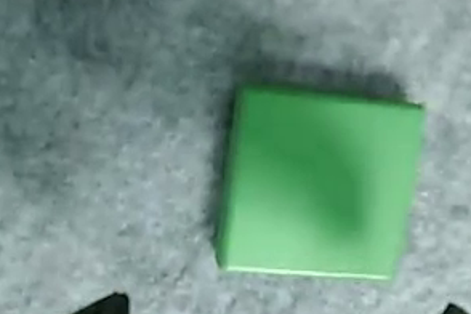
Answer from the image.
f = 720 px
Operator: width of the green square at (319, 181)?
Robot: 39 millimeters
